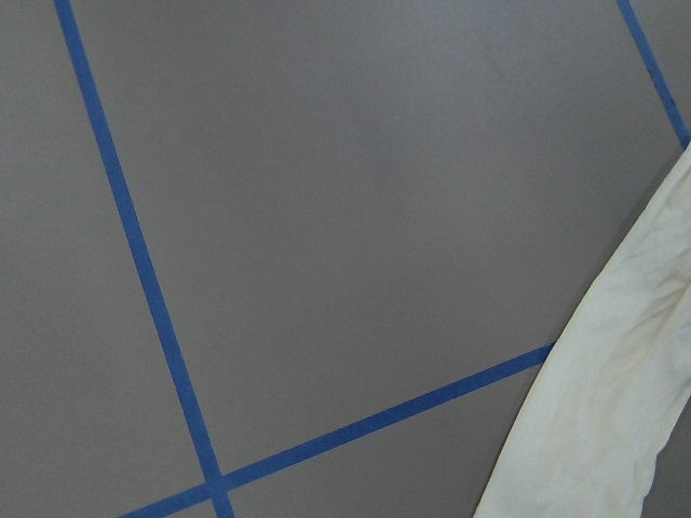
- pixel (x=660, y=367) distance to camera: 33.6 centimetres
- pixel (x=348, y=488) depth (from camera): 31.4 centimetres
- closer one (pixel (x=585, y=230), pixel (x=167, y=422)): pixel (x=167, y=422)
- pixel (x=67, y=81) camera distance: 33.1 centimetres
